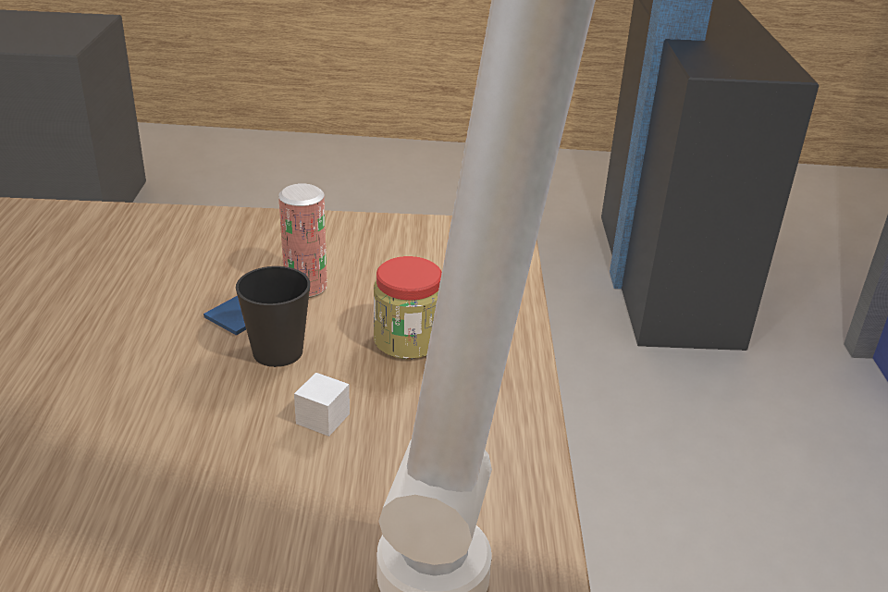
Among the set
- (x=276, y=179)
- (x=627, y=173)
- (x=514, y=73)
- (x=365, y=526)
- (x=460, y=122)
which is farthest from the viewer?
(x=460, y=122)

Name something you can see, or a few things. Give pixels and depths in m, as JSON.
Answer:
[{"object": "can", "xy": [304, 233], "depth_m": 1.082}, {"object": "block", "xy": [322, 403], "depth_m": 0.905}]

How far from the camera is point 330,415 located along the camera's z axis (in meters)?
0.914

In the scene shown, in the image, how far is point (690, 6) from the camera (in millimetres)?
2236

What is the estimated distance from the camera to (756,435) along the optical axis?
7.088 feet

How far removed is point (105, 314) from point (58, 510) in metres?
0.317

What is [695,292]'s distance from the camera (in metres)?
2.346

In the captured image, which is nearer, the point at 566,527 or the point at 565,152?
the point at 566,527

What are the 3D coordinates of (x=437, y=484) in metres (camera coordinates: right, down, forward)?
(-0.005, 0.140, 0.683)

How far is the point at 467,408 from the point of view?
0.641m

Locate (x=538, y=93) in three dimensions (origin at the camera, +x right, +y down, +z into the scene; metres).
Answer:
(0.053, -0.112, 0.510)

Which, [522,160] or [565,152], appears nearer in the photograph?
[522,160]

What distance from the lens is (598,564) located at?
1814 mm

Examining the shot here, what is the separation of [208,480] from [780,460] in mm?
1585

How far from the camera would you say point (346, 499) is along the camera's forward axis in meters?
0.853

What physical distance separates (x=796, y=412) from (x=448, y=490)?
1.778 metres

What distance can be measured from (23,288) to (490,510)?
2.162ft

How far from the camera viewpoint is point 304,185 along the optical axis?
3.597 feet
